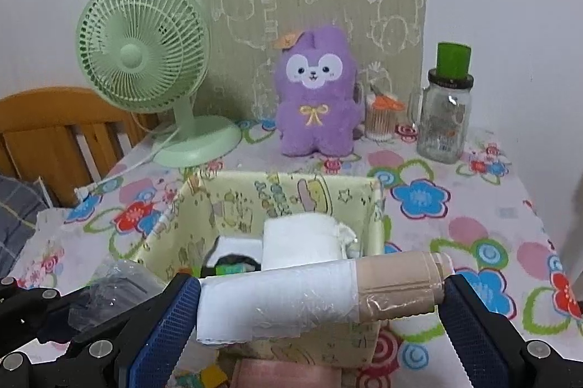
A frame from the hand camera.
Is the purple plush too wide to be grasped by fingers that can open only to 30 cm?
no
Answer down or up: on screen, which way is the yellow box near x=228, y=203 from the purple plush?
down
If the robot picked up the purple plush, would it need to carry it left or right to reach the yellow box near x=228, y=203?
left
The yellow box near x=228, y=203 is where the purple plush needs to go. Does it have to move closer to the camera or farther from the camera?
closer
